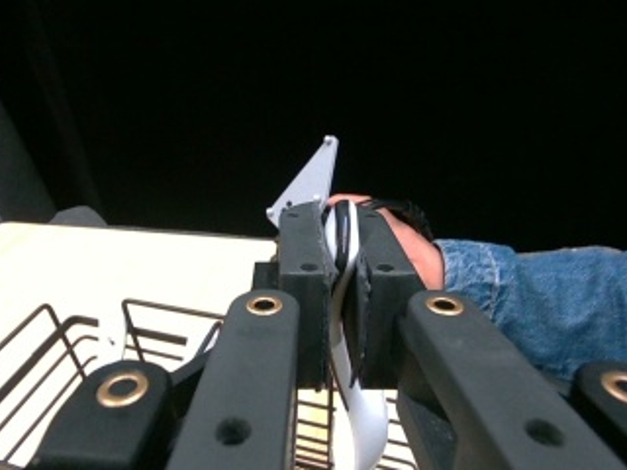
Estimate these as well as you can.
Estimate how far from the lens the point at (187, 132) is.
roughly 122.1 cm
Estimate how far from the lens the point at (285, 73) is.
roughly 106.2 cm
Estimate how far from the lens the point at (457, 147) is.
roughly 105.8 cm
